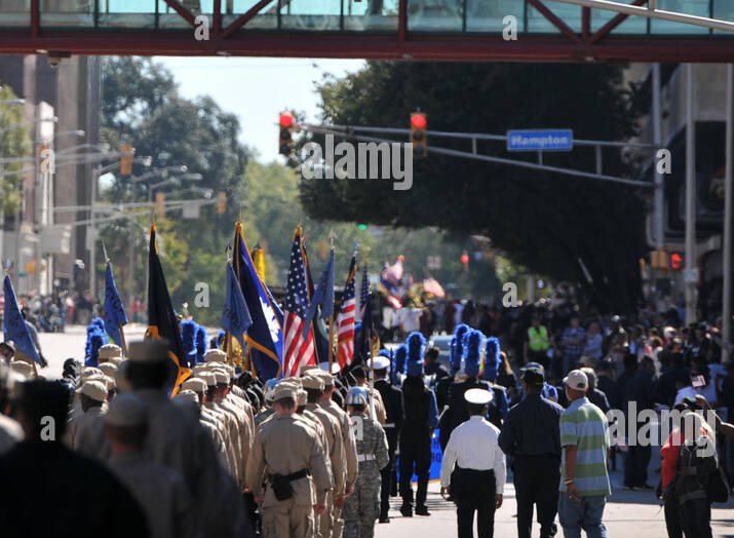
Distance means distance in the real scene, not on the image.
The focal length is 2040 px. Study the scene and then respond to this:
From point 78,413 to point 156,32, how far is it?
19357 mm

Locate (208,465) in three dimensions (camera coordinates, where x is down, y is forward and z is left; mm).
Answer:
(898, 9331, 723)

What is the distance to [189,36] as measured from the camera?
33.1 metres

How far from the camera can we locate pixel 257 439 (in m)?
14.6

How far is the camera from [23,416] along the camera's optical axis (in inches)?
315

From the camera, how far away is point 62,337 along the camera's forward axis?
76.6 meters

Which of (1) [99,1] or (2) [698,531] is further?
(1) [99,1]

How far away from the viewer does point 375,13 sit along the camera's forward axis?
1321 inches

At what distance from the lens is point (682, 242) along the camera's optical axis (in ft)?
202

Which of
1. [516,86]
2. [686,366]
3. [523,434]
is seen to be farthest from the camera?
[516,86]

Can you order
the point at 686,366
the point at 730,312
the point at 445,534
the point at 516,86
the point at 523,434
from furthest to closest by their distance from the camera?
the point at 516,86, the point at 730,312, the point at 686,366, the point at 445,534, the point at 523,434

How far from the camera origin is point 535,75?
55.5m

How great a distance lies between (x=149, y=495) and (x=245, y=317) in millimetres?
12887

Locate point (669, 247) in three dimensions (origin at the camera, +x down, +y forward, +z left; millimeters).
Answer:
(-656, 63397, -9426)

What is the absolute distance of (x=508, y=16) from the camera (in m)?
33.4

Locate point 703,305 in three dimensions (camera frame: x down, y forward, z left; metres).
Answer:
(1.00, 55.85, -9.22)

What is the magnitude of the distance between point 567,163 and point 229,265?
35.9 metres

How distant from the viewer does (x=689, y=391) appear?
970 inches

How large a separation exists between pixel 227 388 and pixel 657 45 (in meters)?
18.8

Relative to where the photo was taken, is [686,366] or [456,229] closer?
[686,366]

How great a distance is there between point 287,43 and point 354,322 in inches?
276

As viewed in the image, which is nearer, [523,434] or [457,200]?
[523,434]

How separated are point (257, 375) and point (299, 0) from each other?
1245 centimetres
